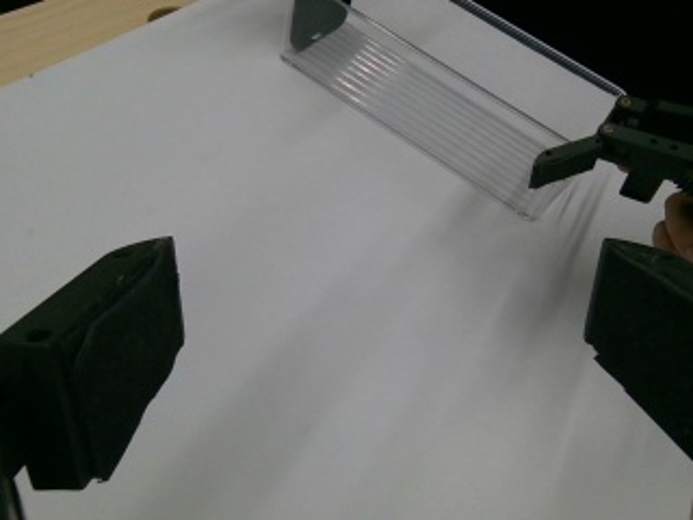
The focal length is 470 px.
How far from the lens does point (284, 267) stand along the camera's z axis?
0.290m

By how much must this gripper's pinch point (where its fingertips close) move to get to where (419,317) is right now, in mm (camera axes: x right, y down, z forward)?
(33, 28, 178)

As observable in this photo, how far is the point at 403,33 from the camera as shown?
0.457m

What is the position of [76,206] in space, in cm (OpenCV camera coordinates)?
(-16.0, -3.2, 28.1)

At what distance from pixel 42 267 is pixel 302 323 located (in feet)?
0.473

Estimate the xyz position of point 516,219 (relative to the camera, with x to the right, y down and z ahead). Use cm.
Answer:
(13.0, -3.1, 35.6)

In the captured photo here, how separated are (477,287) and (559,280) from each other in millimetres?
67

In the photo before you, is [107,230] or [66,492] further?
[107,230]

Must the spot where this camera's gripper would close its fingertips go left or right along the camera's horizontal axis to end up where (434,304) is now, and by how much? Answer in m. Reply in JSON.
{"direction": "right", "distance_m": 0.044}

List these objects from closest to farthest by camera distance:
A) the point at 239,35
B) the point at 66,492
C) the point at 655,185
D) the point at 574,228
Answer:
the point at 66,492, the point at 655,185, the point at 574,228, the point at 239,35

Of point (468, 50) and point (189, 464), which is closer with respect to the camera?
point (189, 464)

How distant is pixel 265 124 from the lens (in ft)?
1.158

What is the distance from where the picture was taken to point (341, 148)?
0.356m

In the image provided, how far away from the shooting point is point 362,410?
252mm

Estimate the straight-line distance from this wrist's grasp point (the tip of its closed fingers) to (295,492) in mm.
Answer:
155

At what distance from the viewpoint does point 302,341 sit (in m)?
0.266

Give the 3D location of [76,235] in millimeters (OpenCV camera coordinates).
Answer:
(-155, -14, 272)

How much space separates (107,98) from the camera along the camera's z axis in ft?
1.091

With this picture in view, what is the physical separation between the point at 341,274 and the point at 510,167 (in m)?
0.183

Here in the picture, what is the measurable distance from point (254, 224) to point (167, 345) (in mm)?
221

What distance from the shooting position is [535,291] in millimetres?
323

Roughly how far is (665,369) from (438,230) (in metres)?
0.261

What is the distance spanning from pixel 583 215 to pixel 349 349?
0.234 metres

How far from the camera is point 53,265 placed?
259 mm

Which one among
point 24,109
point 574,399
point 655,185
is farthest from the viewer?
point 24,109

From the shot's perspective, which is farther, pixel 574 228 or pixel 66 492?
pixel 574 228

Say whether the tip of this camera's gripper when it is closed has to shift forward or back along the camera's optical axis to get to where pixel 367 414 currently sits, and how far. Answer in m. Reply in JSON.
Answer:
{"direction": "forward", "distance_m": 0.138}
